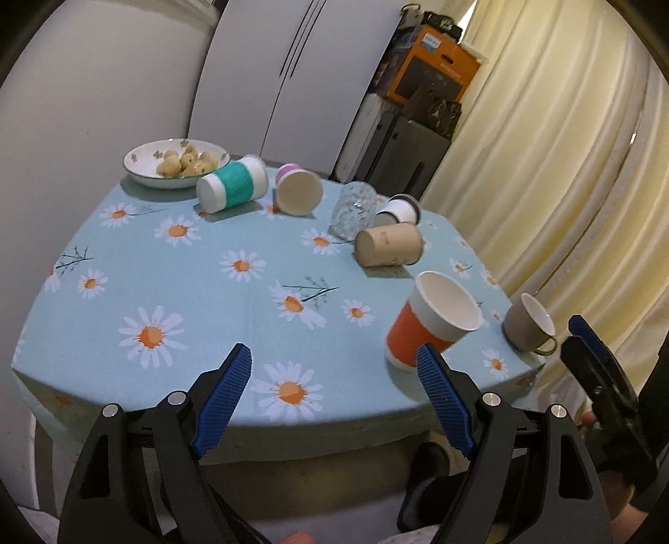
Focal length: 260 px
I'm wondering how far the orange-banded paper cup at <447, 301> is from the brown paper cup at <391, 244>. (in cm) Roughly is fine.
13 cm.
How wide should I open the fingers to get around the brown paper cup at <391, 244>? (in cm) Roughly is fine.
6 cm.
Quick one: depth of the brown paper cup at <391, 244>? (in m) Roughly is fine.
0.35 m.
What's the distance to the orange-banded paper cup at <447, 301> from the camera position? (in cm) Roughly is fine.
25 cm.
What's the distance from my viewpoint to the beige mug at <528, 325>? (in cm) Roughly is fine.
33 cm.
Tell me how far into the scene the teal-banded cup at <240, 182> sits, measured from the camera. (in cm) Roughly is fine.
32 cm.
